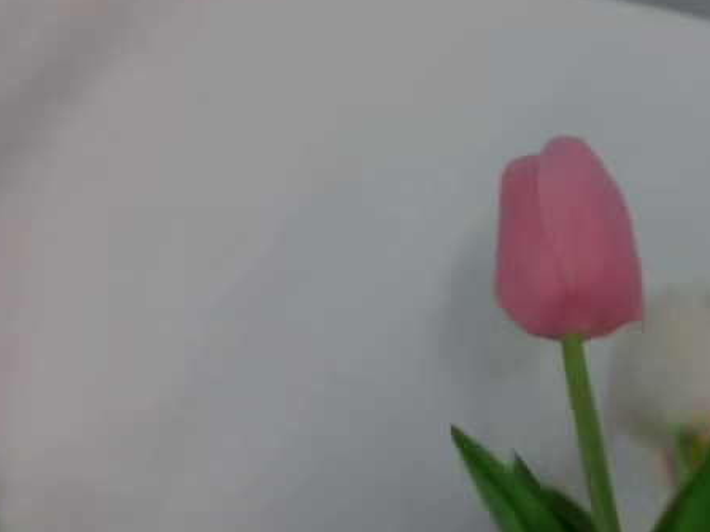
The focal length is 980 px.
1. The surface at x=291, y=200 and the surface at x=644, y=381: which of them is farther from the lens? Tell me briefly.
I'd go with the surface at x=291, y=200.
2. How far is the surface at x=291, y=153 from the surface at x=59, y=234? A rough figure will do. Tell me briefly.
Roughly 4 inches.
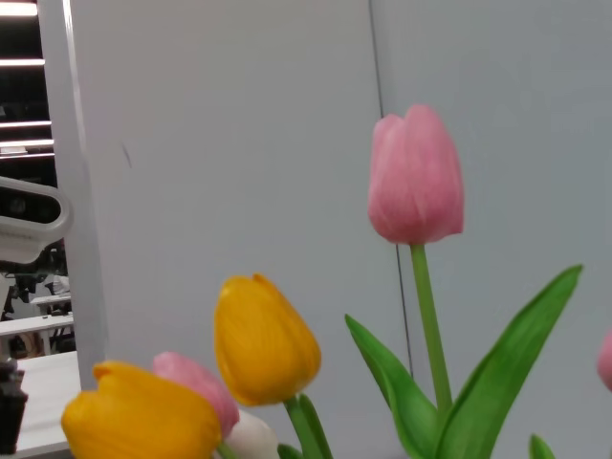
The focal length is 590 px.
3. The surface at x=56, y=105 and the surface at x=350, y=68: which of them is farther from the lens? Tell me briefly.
I'd go with the surface at x=56, y=105.
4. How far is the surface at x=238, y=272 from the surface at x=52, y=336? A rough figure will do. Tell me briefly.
Roughly 169 inches.
